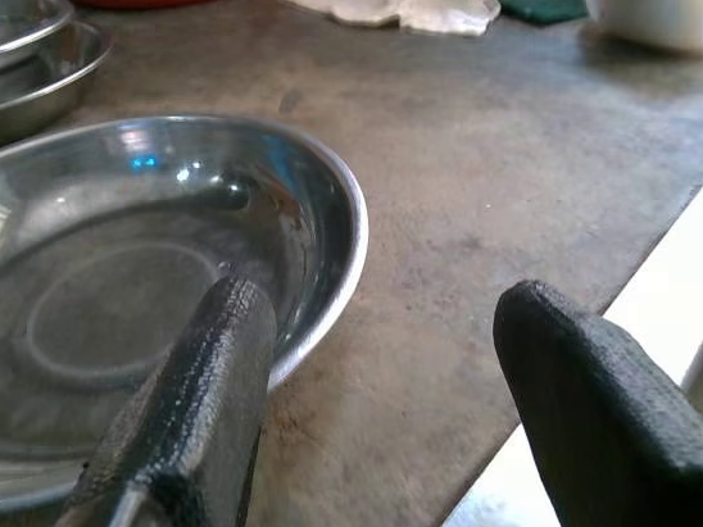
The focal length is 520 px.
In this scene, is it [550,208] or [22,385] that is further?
[550,208]

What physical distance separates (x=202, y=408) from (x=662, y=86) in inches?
12.78

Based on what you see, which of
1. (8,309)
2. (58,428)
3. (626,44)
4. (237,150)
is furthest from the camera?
(626,44)

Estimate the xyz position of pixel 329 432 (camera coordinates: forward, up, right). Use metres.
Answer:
(0.136, -0.044, -0.006)

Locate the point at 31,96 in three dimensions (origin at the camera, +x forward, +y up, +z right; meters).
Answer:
(0.252, 0.083, -0.159)

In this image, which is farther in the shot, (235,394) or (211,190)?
(211,190)

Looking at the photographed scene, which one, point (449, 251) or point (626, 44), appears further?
point (626, 44)

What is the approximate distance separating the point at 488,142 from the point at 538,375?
7.38 inches

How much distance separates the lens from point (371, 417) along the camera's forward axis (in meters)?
0.140

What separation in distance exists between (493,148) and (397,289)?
0.109 m

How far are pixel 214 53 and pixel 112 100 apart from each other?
0.093 m

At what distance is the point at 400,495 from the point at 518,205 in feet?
0.431

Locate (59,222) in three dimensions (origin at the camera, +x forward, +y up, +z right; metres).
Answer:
(0.202, 0.016, -0.115)

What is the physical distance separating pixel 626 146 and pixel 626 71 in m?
0.098

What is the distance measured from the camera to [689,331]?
0.159 metres

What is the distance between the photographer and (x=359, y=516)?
120mm

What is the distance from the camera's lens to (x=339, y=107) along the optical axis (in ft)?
0.957

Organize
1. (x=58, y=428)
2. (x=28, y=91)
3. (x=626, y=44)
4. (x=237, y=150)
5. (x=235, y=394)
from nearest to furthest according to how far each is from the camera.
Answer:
(x=235, y=394)
(x=58, y=428)
(x=237, y=150)
(x=28, y=91)
(x=626, y=44)

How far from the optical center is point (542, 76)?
312 millimetres

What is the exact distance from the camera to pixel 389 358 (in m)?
0.155

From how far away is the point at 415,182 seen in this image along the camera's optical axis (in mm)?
229

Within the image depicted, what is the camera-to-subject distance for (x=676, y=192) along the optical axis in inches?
8.48

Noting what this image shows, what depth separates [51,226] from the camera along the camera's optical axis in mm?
200
